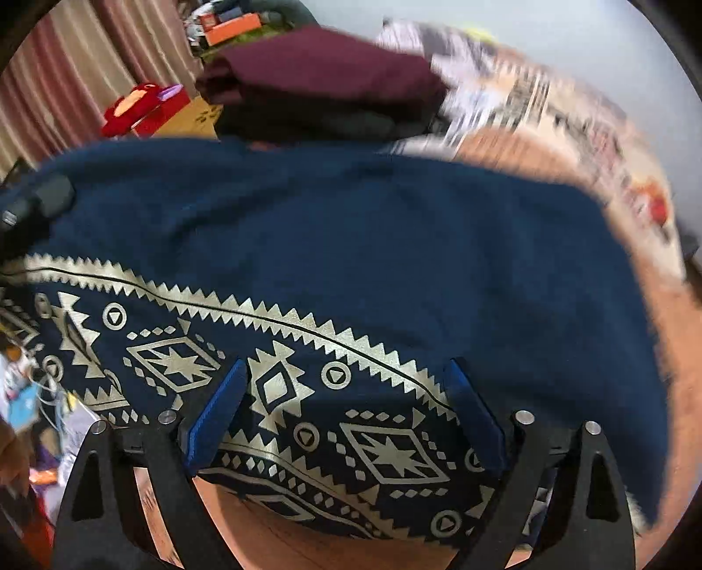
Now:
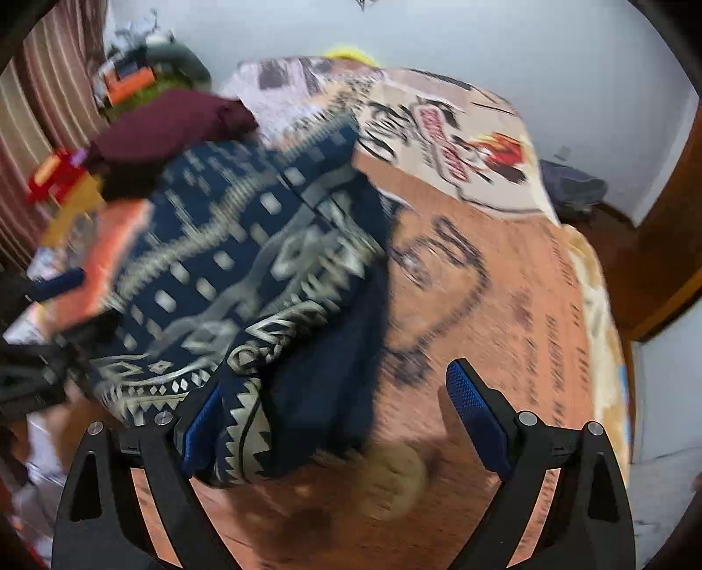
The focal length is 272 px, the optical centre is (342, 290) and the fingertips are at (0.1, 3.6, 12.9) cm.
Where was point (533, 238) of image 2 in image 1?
[689, 322]
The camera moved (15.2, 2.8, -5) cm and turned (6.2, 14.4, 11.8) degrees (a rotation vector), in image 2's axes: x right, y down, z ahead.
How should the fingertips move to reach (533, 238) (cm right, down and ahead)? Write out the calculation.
Match in image 1: (689, 322)
Lens distortion: too large to triangulate
Depth by eye ≈ 23.7 cm
Right of the camera ≈ 20.6 cm
Down from the camera ≈ -5.6 cm
From the fingertips = (right, down, depth) − fingertips = (20.6, -5.6, 23.7) − (0.1, 3.6, 12.9) = (20.5, -9.2, 10.8) cm
Between the fingers? no
